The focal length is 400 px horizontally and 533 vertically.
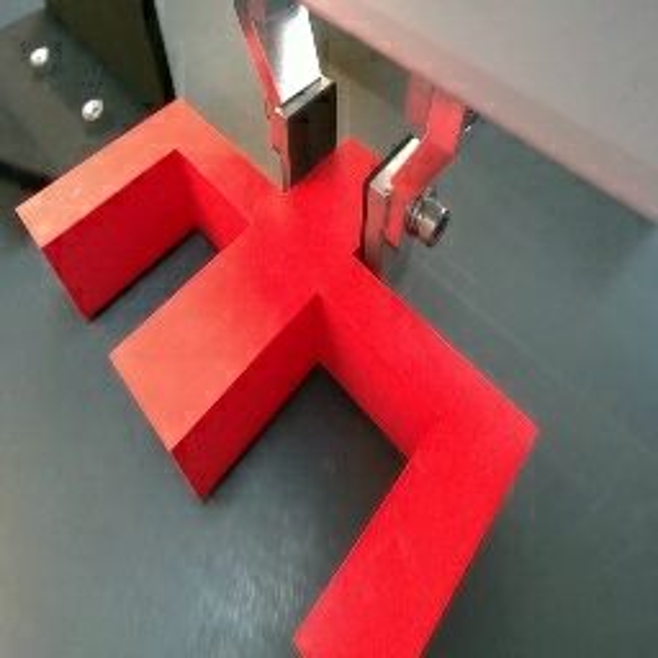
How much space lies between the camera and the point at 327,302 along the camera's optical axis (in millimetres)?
129

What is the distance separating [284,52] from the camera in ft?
0.44

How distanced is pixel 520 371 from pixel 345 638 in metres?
0.10

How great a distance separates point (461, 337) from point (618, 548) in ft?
0.23

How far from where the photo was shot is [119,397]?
14.1cm

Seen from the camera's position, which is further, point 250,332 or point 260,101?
point 260,101

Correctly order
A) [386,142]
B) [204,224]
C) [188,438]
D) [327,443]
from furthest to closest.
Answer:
1. [386,142]
2. [204,224]
3. [327,443]
4. [188,438]

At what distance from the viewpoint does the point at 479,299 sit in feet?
0.53

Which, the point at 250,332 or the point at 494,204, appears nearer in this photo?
the point at 250,332

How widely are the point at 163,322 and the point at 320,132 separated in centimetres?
7.6

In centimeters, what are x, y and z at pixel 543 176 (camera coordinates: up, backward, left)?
(5.6, -19.5, -10.9)

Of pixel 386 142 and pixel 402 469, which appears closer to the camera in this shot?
pixel 402 469

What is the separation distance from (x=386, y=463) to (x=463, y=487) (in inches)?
1.29

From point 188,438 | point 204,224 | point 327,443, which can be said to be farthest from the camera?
point 204,224

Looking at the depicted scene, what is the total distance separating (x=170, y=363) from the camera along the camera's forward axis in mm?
120

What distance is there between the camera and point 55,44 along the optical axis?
0.22 m

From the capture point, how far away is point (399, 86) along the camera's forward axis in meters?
0.22

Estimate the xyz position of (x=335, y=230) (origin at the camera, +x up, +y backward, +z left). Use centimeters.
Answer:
(2.6, -14.2, -0.5)

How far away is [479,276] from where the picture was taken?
0.17 metres

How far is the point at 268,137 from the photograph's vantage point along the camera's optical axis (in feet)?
0.66

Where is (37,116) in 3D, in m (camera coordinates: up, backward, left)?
(0.078, -0.194, 0.139)

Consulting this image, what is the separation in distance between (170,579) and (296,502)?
40mm

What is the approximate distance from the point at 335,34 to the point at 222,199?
142 mm
